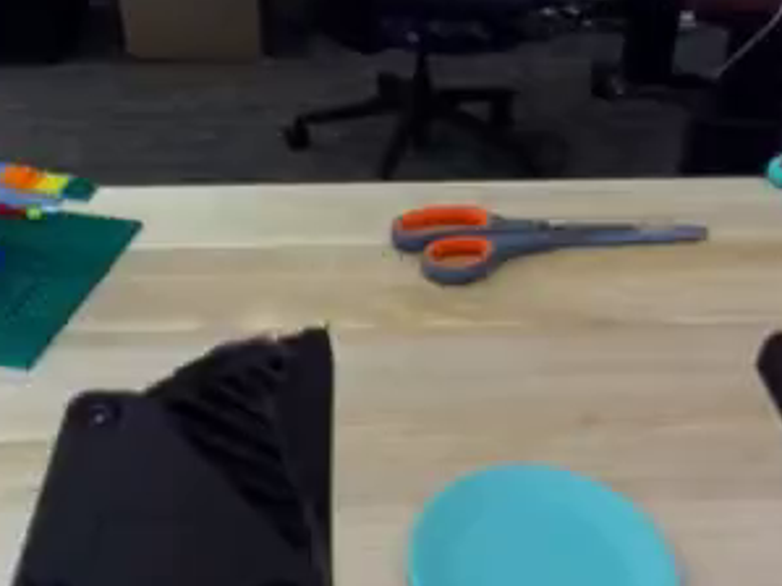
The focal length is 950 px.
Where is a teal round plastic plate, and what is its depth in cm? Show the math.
Pixel: (534, 545)
Edges: (411, 540), (663, 540)
Size in the image = 663 - 411 = 252 px
True size ~ 11.0 cm
Distance from the camera = focal length * true size / size in the image = 950 * 11.0 / 252 = 41.5 cm
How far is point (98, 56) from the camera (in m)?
3.24
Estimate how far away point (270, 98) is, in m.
2.95
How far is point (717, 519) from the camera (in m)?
0.44
